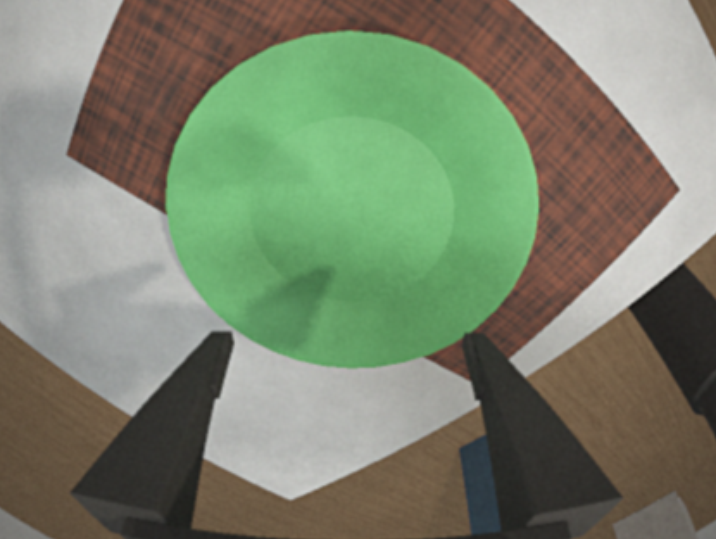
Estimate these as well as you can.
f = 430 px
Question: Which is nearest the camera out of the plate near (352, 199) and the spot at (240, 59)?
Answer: the spot at (240, 59)

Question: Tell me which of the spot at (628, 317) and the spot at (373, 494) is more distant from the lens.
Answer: the spot at (373, 494)

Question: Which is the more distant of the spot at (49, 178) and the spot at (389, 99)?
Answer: the spot at (49, 178)

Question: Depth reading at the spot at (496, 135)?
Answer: approx. 190 millimeters

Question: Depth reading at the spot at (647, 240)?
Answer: approx. 239 millimeters

